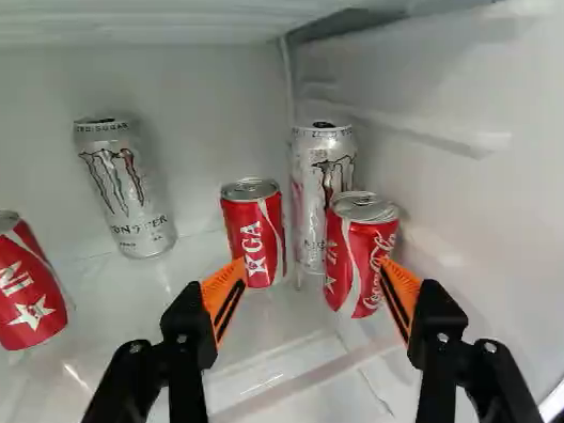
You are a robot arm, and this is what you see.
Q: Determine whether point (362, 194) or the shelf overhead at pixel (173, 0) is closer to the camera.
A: For point (362, 194) versus the shelf overhead at pixel (173, 0), closer to the camera is the shelf overhead at pixel (173, 0).
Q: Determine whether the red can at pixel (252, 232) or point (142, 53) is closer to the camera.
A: For the red can at pixel (252, 232) versus point (142, 53), closer to the camera is the red can at pixel (252, 232).
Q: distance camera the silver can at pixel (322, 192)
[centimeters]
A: The camera sees the silver can at pixel (322, 192) at a depth of 22.7 centimeters.
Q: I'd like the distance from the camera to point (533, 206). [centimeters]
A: Relative to the camera, point (533, 206) sits at a depth of 11.7 centimeters.
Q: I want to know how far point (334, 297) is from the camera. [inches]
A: The z-distance from the camera to point (334, 297) is 8.6 inches.
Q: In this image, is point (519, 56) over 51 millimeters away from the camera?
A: Yes
